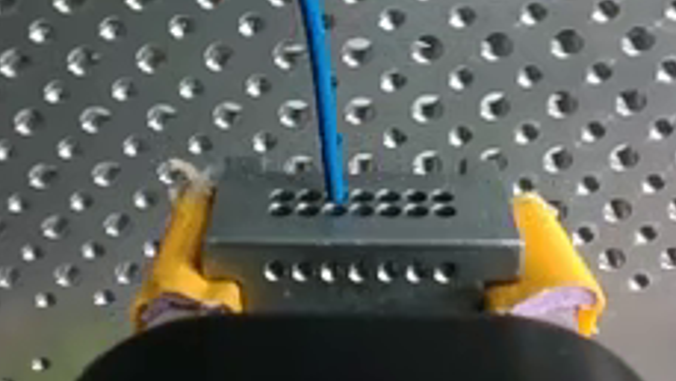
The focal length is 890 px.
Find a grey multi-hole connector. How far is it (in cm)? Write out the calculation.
Position in the image: (402, 249)
Opposite edges: (208, 235), (517, 251)
Size in pixels = sqrt((517 - 208)^2 + (251 - 235)^2) = 309 px
Real size: about 4.4 cm
Distance from the camera = focal length * real size / size in pixels = 890 * 4.4 / 309 = 12.7 cm
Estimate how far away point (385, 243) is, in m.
0.124
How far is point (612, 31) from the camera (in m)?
0.253
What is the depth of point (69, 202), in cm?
28.4
